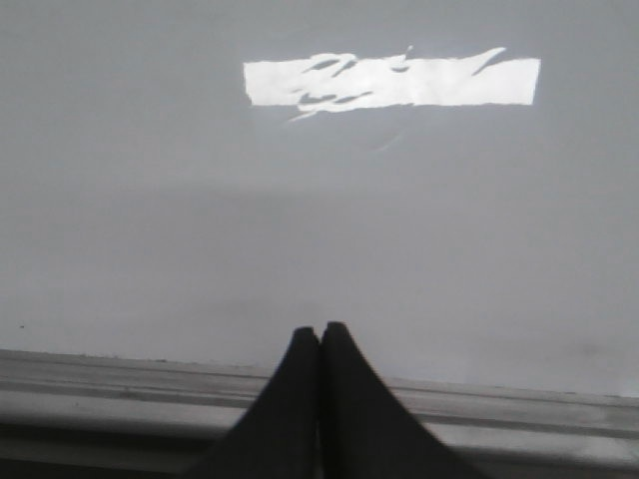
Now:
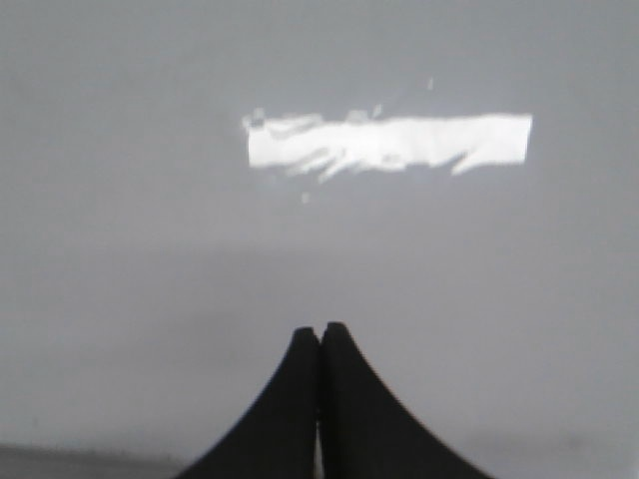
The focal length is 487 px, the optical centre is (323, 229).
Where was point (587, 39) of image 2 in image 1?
out of view
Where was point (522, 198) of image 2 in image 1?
[530, 134]
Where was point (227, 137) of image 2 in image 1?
[225, 70]
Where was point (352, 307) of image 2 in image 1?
[357, 246]
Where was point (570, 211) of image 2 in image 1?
[577, 147]
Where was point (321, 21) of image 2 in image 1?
out of view
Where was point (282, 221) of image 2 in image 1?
[284, 158]
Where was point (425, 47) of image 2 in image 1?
out of view
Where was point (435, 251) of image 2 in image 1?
[441, 189]
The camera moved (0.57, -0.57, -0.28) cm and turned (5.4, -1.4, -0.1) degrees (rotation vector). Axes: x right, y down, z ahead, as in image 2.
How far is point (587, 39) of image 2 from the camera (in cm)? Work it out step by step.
Match in image 1: out of view, so can't triangulate
Depth ≈ 19.4 cm
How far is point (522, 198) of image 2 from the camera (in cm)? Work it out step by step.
Match in image 1: (530, 134)
Lens distortion: small
With the camera's turn undone = (530, 134) rotated by (-5.4, 1.4, 0.1) degrees = (541, 181)
Disparity in x = 541 − 522 = 19 px
Pixels from centre = 541 − 323 = 218 px
Depth = (focal length × move right − pixels from centre × move ahead) / disparity = (487 × 0.57 − 218 × (-0.28)) / 19 = (277.59 − (-61.04)) / 19 = 338.63 / 19 = 17.8 cm
